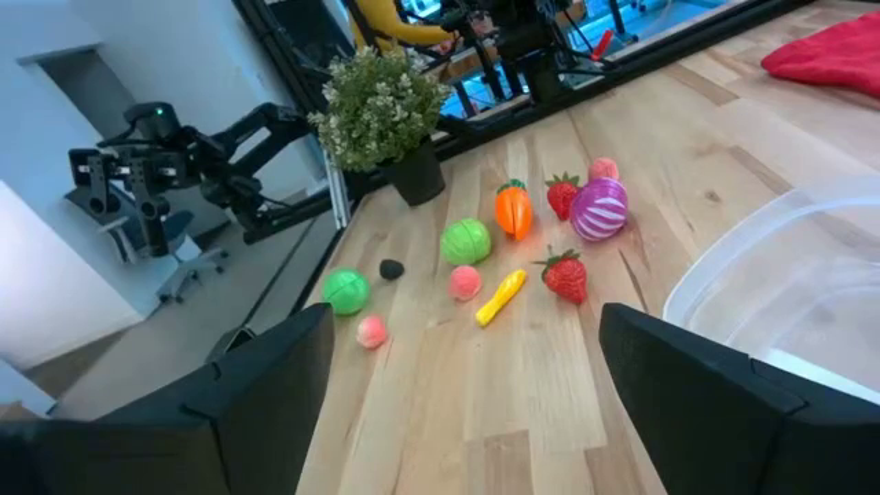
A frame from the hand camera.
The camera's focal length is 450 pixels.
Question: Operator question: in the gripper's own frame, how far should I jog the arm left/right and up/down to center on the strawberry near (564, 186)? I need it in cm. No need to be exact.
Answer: Right 11 centimeters, down 4 centimeters

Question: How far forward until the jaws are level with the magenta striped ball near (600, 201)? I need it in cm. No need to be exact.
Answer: Around 26 centimeters

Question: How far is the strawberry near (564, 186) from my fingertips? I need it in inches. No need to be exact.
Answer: Around 14 inches

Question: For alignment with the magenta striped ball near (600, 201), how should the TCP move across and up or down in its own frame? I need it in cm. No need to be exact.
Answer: Right 12 centimeters, down 4 centimeters

